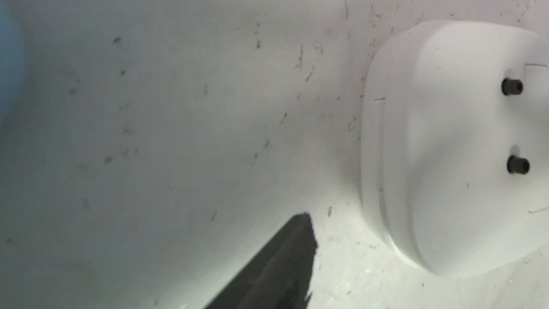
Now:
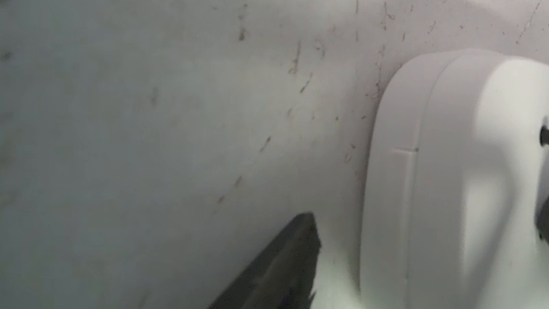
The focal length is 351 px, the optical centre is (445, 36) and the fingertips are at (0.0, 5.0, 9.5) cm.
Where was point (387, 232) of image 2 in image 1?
[372, 166]
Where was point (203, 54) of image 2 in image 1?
[233, 60]
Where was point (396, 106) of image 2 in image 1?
[373, 77]
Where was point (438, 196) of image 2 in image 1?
[394, 132]
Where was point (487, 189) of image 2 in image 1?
[433, 125]
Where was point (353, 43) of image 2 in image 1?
[346, 40]
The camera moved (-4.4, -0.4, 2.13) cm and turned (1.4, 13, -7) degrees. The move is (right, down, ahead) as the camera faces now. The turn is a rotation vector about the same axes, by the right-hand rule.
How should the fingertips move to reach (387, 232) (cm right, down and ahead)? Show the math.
Match in image 1: (372, 166)
Lens distortion: small
With the camera's turn undone = (372, 166) rotated by (-1.4, -13, 7) degrees = (264, 171)
Parallax in x = 264 - 387 = -123 px
Pixels from centre = 264 - 445 = -181 px
Depth = (focal length * move right - pixels from centre * move ahead) / parallax = (351 * (-4.4) - (-181) * 2.13) / (-123) = (-1544.4 - (-385.53)) / (-123) = -1158.87 / (-123) = 9.4 cm
Right of the camera: about -1.5 cm
Down from the camera: about 4.9 cm
From the fingertips = (right, down, depth) - fingertips = (-1.5, 4.9, 9.4) - (0.0, 5.0, 9.5) = (-1.5, -0.1, -0.1) cm
If I closed now, would that point be between the fingertips? yes
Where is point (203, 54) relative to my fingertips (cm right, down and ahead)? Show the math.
Match in image 1: (233, 60)
Lens distortion: small
With the camera's turn undone = (233, 60) rotated by (-1.4, -13, 7) degrees = (102, 38)
Parallax in x = 102 - 203 = -101 px
Pixels from centre = 102 - 445 = -343 px
Depth = (focal length * move right - pixels from centre * move ahead) / parallax = (351 * (-4.4) - (-343) * 2.13) / (-101) = (-1544.4 - (-730.59)) / (-101) = -813.81 / (-101) = 8.1 cm
Right of the camera = (x - centre x) * depth / focal length = (203 - 445) * 8.1 / 351 = -5.6 cm
Down from the camera = (y - centre y) * depth / focal length = (54 - 36) * 8.1 / 351 = 0.4 cm
From the fingertips = (right, down, depth) - fingertips = (-5.6, 0.4, 8.1) - (0.0, 5.0, 9.5) = (-5.6, -4.6, -1.4) cm
If I closed now, would that point be between the fingertips? no
